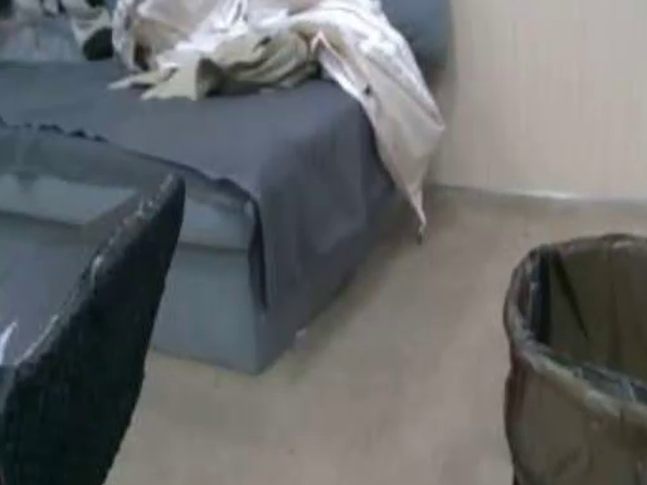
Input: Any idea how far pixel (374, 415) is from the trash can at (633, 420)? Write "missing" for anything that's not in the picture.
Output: about 48.8 centimetres
